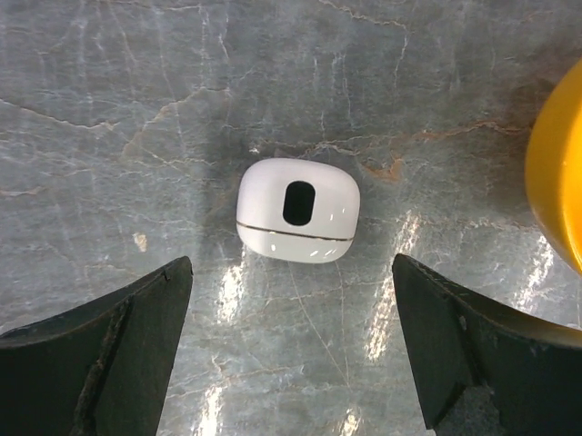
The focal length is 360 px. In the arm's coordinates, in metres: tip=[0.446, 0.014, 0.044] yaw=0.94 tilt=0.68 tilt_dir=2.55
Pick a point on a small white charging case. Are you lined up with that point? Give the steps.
Small white charging case: at (297, 208)
Where the gripper would land, going straight down: (293, 258)
Gap right in the picture ~ 0.002 m
Gap up in the picture ~ 0.023 m
Picture right, in the arm's axes = (cos(yaw), sin(yaw)) = (cos(0.94), sin(0.94)) = (0.590, 0.808)
Picture up, in the arm's axes = (-sin(yaw), cos(yaw)) = (-0.808, 0.590)
Move = gap right * picture right + gap up * picture up = 0.002 * (0.590, 0.808) + 0.023 * (-0.808, 0.590) = (-0.017, 0.015) m
Target = tip + move = (0.446, 0.014) + (-0.017, 0.015) = (0.429, 0.029) m
Distance to move = sqrt((-0.017)**2 + 0.015**2) = 0.023 m
Lined up (within 0.02 m)? 0.023 >= 0.02, so no
